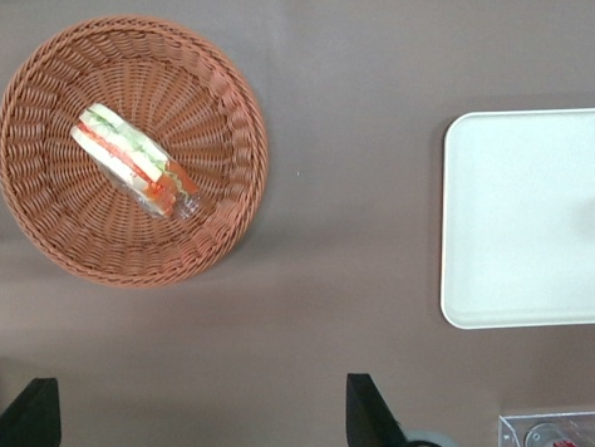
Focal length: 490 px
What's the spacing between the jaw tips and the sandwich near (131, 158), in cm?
approximately 33.7 cm

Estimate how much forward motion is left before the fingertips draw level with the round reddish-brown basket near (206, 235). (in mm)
approximately 398 mm

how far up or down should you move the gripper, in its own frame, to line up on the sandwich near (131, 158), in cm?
up 4.4 cm

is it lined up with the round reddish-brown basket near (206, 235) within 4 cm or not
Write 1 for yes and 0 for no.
0

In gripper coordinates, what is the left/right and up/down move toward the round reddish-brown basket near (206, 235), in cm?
left 2.0 cm and down 5.0 cm

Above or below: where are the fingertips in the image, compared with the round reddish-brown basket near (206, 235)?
below

